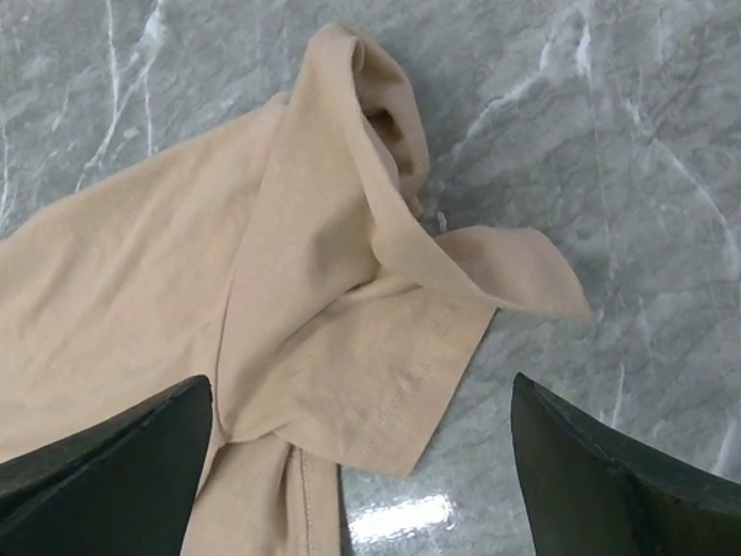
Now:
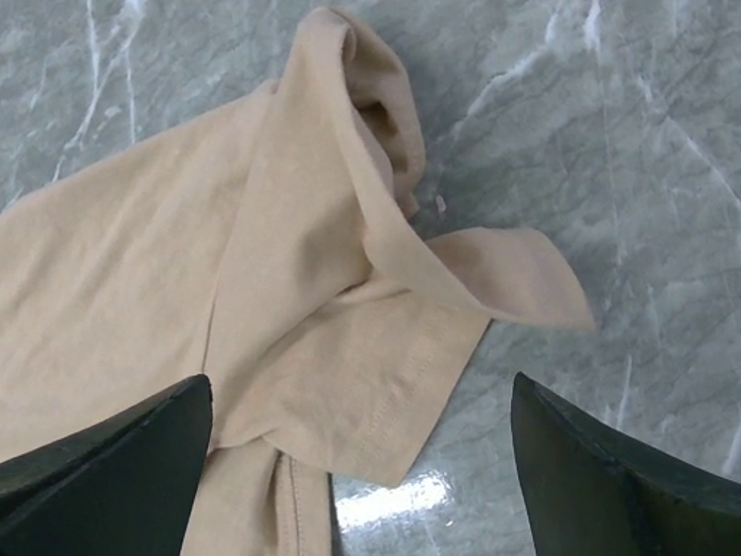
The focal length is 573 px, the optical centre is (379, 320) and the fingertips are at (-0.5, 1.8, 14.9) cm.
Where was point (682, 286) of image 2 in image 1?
[670, 297]
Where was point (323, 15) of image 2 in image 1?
[333, 29]
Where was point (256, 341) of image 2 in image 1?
[269, 337]
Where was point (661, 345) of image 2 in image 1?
[652, 354]
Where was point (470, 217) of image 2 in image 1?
[472, 223]
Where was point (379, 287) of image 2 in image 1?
[386, 284]
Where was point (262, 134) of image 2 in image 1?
[275, 142]
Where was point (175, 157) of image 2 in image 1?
[191, 167]
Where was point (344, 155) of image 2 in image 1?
[353, 157]
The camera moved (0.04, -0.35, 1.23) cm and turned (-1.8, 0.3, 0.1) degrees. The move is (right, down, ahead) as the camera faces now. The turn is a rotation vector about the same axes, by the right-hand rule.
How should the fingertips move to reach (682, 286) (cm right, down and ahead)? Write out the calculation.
Match in image 1: (670, 297)
Lens distortion: small
With the camera's turn undone = (670, 297) rotated by (1.8, -0.3, -0.1) degrees = (667, 279)
Shift in x = 667 - 682 = -15 px
Pixels from centre = 667 - 379 = 288 px
Depth = (focal length × move right - pixels from centre × move ahead) / shift = (573 × 0.04 - 288 × 1.23) / (-15) = (22.92 - 354.24) / (-15) = -331.32 / (-15) = 22.1 cm
Right of the camera = (x - centre x) × depth / focal length = (682 - 379) × 22.1 / 573 = 11.7 cm
Down from the camera = (y - centre y) × depth / focal length = (286 - 320) × 22.1 / 573 = -1.3 cm
Offset = (right, down, depth) - fingertips = (11.7, -1.3, 22.1) - (-0.5, 1.8, 14.9) = (12.2, -3.1, 7.2) cm
Is that point where the fingertips would close? no
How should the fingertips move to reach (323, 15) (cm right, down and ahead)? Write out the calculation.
Match in image 1: (333, 29)
Lens distortion: small
With the camera's turn undone = (333, 29) rotated by (1.8, -0.3, -0.1) degrees = (329, 6)
Shift in y = 6 - 15 = -9 px, too small to triangulate
Depth ≈ 21.3 cm
Right of the camera ≈ -2.1 cm
Down from the camera ≈ -11.5 cm
Offset = (right, down, depth) - fingertips = (-2.1, -11.5, 21.3) - (-0.5, 1.8, 14.9) = (-1.6, -13.3, 6.4) cm
Is that point where the fingertips would close? no
